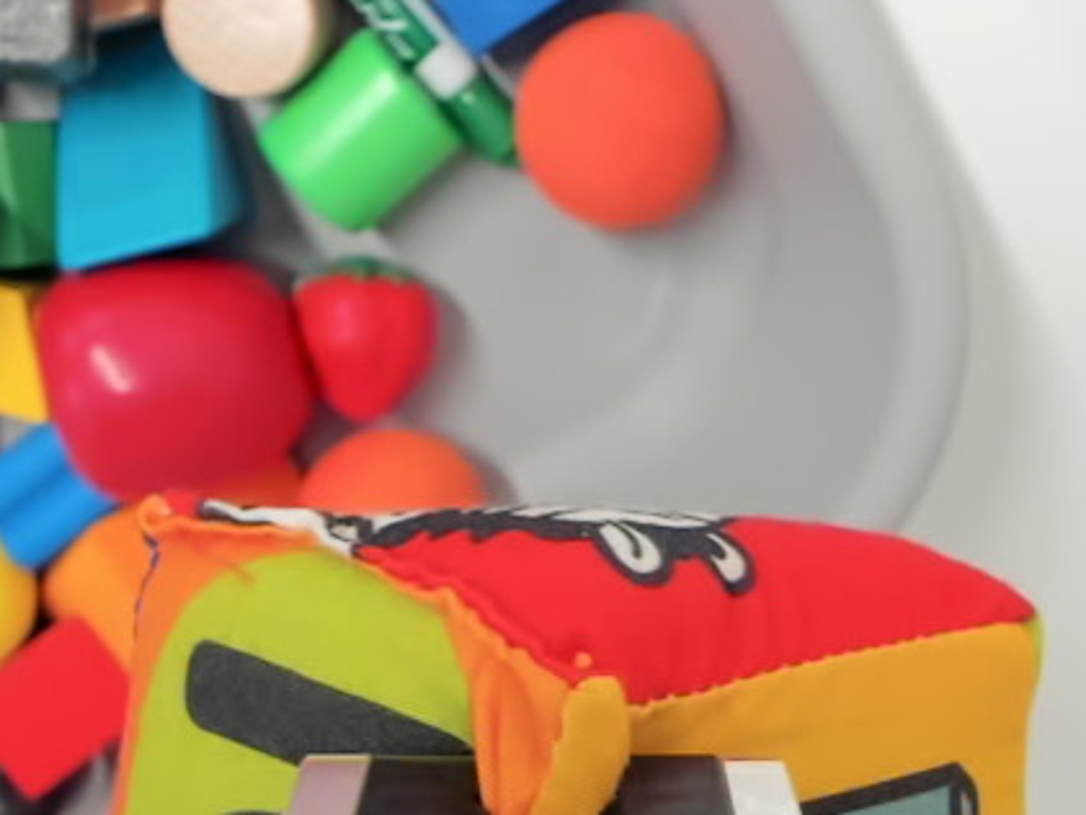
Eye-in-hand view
- Suppose the wrist-camera picture is spun 180 degrees. Of the orange ball at pixel column 617, row 99 or the red block at pixel column 45, row 713, which ends up closer to the image's top?
= the red block
- With y measured downward from the top of the image, whose center has the lower y number, the red block at pixel column 45, row 713 or the orange ball at pixel column 617, row 99?
= the orange ball
- Suppose something hits the orange ball at pixel column 617, row 99 on the side next to the red block at pixel column 45, row 713. Does the orange ball at pixel column 617, row 99 move right or left in the image?
= right
- If the arm carries something sideways from the orange ball at pixel column 617, row 99 to the red block at pixel column 45, row 713, which direction does it move across the picture, right or left?
= left
